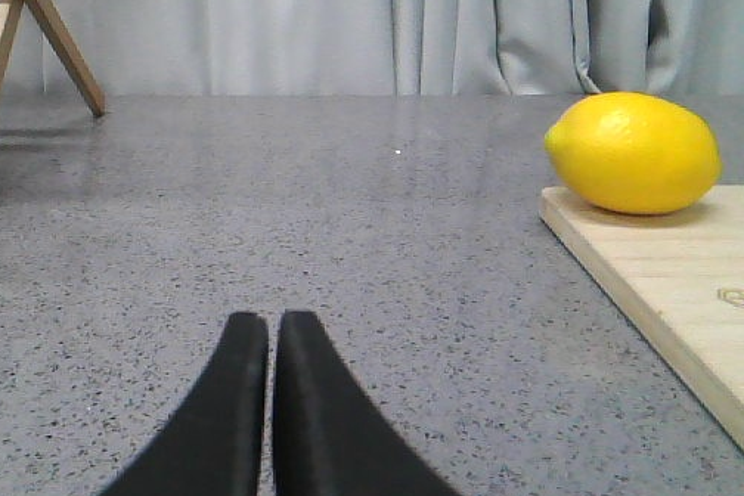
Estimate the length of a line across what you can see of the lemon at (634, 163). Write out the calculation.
Physical size ≈ 6.4 cm
Edges: (634, 92), (634, 214)
Apparent size = 214 - 92 = 122 px
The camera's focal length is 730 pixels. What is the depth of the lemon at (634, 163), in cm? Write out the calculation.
Depth = focal length * physical size / apparent size = 730 * 6.4 / 122 = 38.3 cm
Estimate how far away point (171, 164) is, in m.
0.56
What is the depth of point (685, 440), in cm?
25.4
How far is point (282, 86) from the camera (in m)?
0.78
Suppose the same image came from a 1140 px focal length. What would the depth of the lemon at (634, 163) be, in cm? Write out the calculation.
Depth = focal length * physical size / apparent size = 1140 * 6.4 / 122 = 59.8 cm
